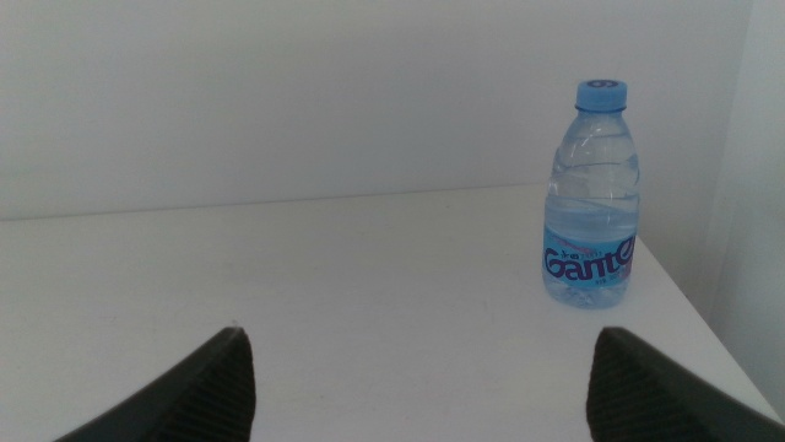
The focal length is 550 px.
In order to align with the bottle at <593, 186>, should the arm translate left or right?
right

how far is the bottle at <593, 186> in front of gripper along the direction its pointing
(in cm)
26.2

